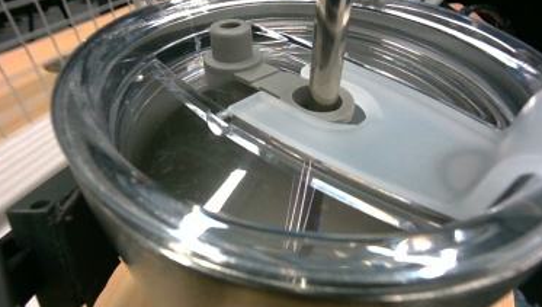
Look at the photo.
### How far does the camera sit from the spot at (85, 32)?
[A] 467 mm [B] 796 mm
A

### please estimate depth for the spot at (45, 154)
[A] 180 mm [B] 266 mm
B

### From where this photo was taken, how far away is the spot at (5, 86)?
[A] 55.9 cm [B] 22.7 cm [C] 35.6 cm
C

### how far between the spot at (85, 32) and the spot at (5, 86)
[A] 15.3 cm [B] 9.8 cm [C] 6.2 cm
A

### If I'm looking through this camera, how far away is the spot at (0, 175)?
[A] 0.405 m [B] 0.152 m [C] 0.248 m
C

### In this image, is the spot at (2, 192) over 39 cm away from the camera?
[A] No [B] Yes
A

